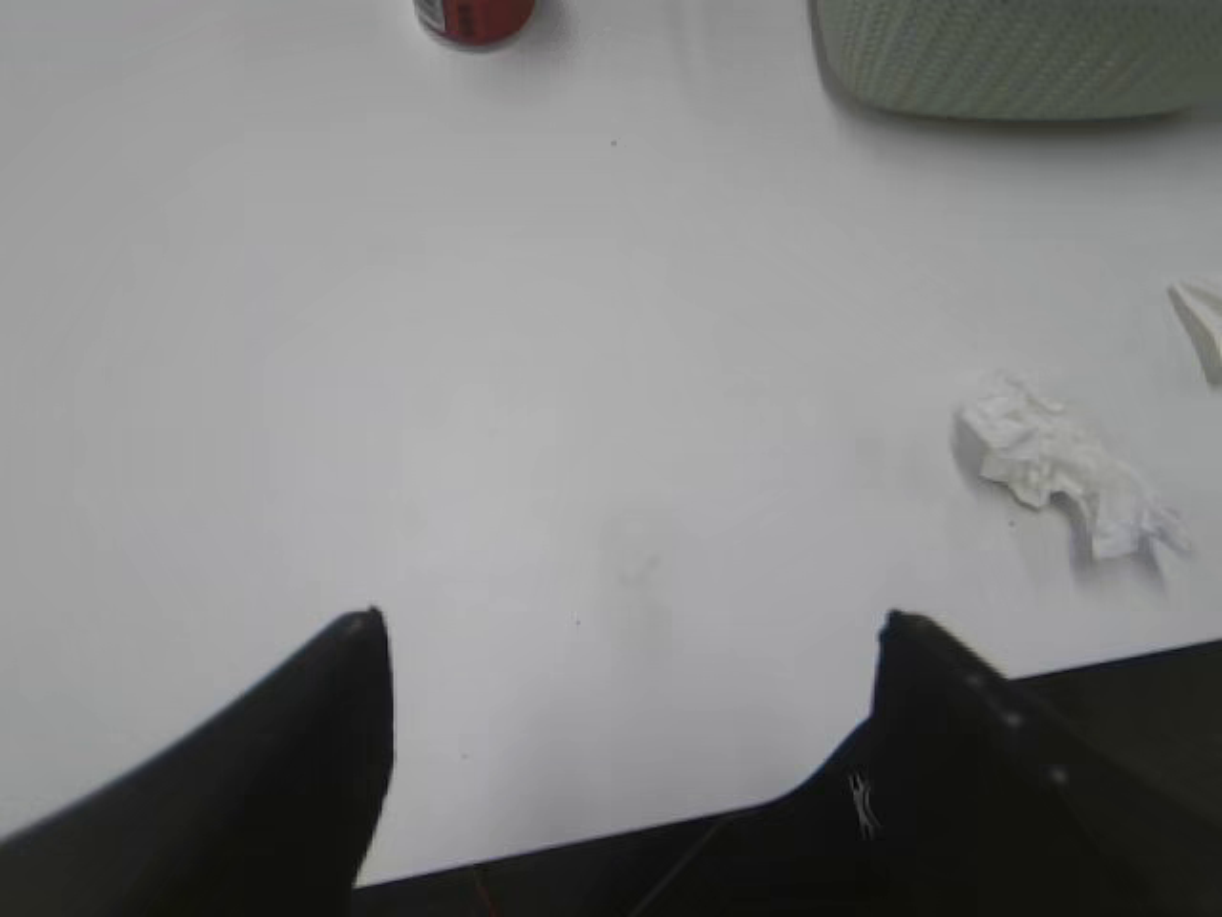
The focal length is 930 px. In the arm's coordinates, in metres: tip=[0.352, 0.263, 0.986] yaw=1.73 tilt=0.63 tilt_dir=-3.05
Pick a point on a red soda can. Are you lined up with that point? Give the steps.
Red soda can: at (478, 27)
Spot straight below the gripper: (591, 692)
Offset right in the image ~ -0.055 m
Offset up in the image ~ 0.282 m
Image right, in the arm's axes = (cos(yaw), sin(yaw)) = (cos(1.73), sin(1.73)) = (-0.159, 0.987)
Image up, in the arm's axes = (-sin(yaw), cos(yaw)) = (-0.987, -0.159)
Move = offset right * image right + offset up * image up = -0.055 * (-0.159, 0.987) + 0.282 * (-0.987, -0.159) = (-0.270, -0.099) m
New position = tip + move = (0.352, 0.263) + (-0.270, -0.099) = (0.082, 0.164) m
Distance to move = sqrt((-0.270)**2 + (-0.099)**2) = 0.288 m
Lined up (within 0.02 m)? 0.288 >= 0.02, so no
